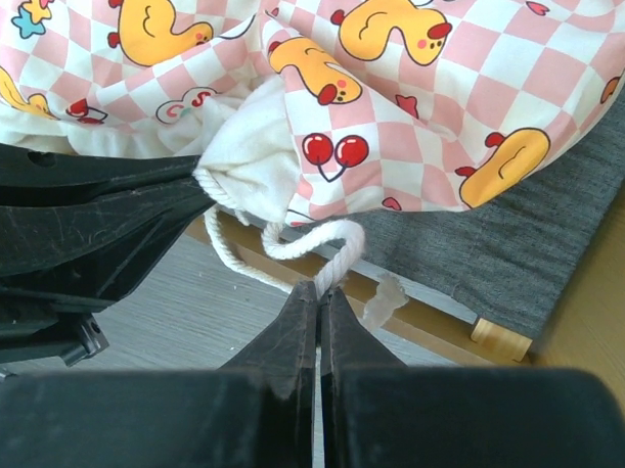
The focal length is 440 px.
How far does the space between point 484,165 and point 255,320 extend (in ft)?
0.87

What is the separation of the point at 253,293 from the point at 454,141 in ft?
0.82

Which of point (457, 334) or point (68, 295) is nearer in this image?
point (68, 295)

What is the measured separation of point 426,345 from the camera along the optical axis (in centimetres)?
24.0

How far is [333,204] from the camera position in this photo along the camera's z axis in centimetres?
17.3

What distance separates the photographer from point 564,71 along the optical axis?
157 mm

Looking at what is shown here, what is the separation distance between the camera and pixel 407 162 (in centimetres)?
16.5

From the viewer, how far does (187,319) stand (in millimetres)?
406

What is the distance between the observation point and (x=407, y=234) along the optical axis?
26.8cm

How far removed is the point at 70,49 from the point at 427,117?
18.3 centimetres

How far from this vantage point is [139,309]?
421 mm

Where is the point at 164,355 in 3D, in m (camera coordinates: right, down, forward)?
(-0.139, 0.114, 0.420)

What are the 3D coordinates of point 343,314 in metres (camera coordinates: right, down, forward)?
(0.008, 0.020, 0.111)

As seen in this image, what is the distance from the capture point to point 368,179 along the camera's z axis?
0.548ft

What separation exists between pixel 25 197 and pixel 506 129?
0.567 ft

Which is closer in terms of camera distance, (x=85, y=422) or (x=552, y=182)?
(x=85, y=422)

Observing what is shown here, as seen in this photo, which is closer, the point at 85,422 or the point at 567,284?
the point at 85,422

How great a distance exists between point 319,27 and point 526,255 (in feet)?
0.52

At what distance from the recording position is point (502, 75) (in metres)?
0.16

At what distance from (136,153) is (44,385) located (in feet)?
0.85

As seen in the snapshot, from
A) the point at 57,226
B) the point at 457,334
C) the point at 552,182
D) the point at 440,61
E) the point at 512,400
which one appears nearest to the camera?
the point at 512,400

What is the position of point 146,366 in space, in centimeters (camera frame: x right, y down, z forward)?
(-15.9, 12.8, 42.8)

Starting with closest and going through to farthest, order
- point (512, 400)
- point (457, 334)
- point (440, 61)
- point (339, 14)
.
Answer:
point (512, 400)
point (440, 61)
point (339, 14)
point (457, 334)
